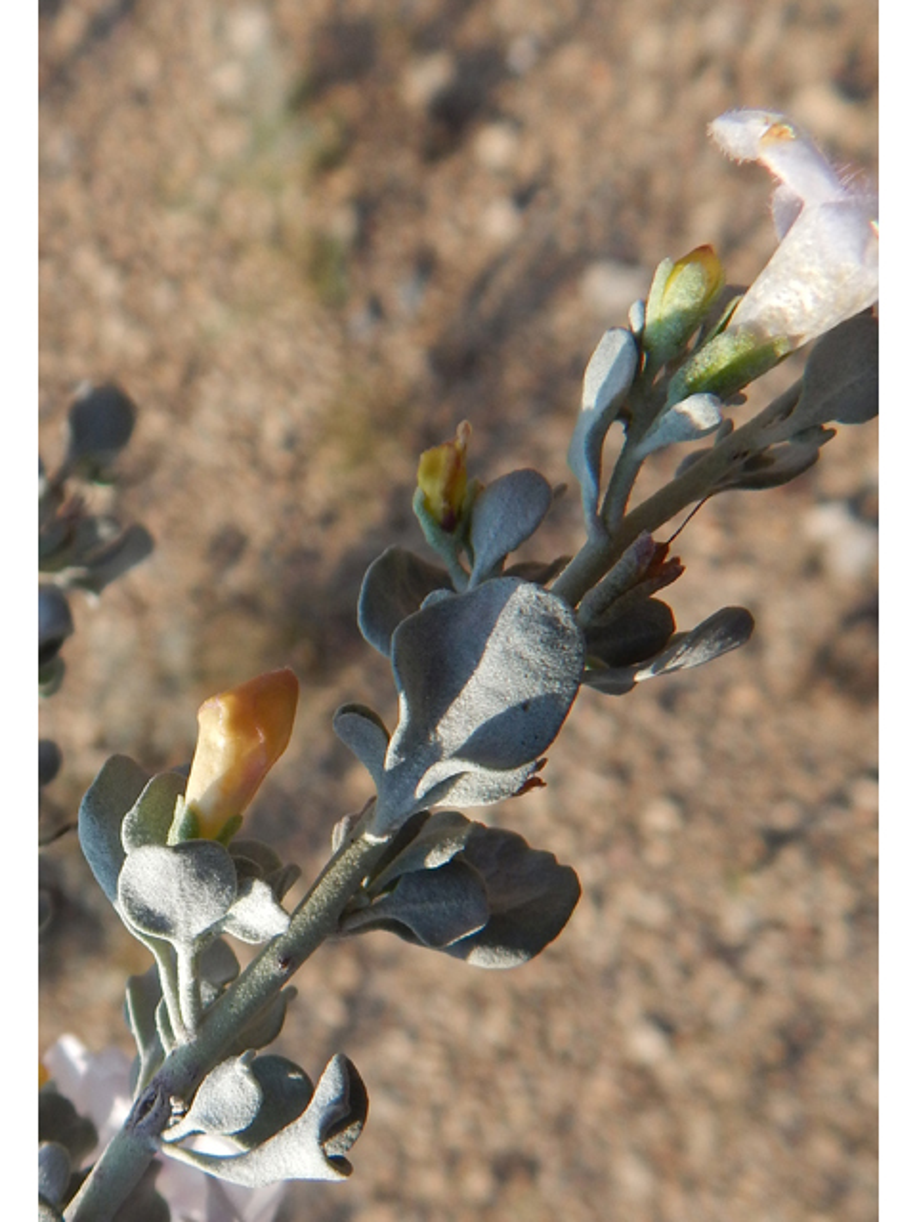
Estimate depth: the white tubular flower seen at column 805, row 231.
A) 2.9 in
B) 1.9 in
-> A)
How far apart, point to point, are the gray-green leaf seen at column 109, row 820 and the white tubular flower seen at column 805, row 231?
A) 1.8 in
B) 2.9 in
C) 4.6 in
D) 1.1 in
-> A)
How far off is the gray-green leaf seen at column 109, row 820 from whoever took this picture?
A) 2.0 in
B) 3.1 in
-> B)
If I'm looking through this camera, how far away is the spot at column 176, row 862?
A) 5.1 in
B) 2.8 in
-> B)
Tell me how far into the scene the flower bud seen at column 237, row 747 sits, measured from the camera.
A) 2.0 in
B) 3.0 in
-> B)
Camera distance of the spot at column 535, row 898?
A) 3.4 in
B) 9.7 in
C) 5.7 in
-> A)
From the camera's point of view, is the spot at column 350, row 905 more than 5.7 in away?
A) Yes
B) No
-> B)
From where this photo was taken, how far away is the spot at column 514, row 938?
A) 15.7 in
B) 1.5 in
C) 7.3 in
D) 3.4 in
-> D)
